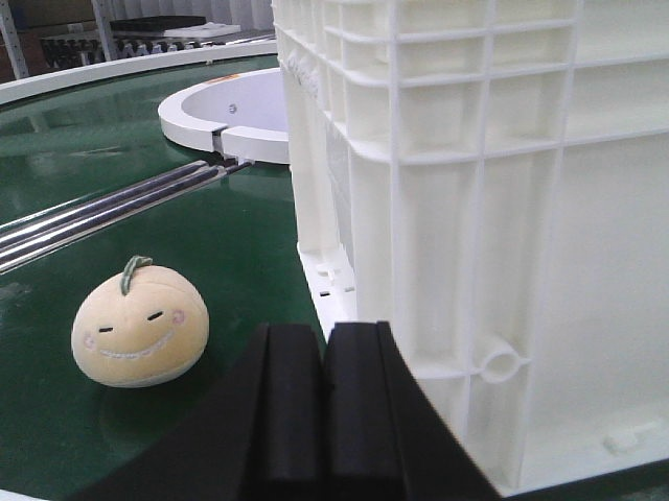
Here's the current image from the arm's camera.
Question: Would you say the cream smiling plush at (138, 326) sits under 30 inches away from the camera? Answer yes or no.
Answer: Yes

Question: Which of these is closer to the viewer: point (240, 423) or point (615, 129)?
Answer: point (240, 423)

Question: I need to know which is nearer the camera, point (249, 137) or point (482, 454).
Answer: point (482, 454)

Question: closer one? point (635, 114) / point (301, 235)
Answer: point (635, 114)

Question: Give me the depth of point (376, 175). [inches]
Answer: 7.6

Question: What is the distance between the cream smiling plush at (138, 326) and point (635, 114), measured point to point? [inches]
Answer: 10.3

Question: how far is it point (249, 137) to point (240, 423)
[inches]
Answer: 25.1

